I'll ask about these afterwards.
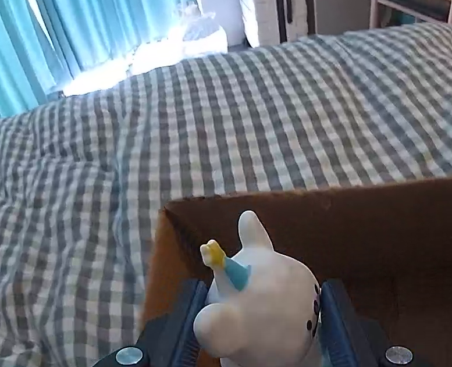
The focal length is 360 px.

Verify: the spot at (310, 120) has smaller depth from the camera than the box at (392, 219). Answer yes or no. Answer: No.
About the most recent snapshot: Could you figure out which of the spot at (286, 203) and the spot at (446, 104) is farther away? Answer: spot at (446, 104)
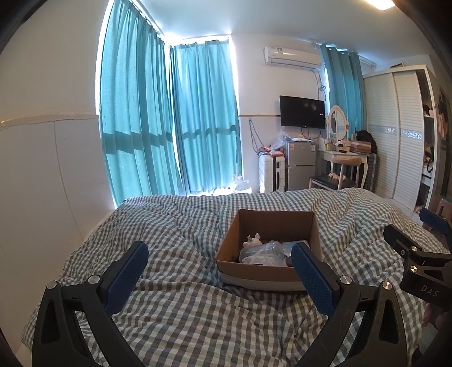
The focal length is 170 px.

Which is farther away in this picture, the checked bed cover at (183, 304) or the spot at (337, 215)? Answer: spot at (337, 215)
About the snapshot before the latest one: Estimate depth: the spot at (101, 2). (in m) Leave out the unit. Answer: 1.865
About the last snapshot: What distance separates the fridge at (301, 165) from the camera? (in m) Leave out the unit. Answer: 2.021
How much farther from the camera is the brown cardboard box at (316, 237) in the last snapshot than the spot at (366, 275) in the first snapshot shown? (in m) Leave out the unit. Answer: 0.146
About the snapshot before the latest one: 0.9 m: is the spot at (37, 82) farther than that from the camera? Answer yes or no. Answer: Yes.
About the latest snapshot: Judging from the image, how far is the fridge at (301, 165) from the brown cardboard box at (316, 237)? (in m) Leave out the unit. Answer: 1.903
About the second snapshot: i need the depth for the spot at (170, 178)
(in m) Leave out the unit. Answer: 1.995
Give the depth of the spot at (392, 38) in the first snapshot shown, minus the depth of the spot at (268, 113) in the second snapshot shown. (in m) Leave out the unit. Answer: -1.773
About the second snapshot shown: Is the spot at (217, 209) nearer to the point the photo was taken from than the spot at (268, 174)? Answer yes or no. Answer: Yes.
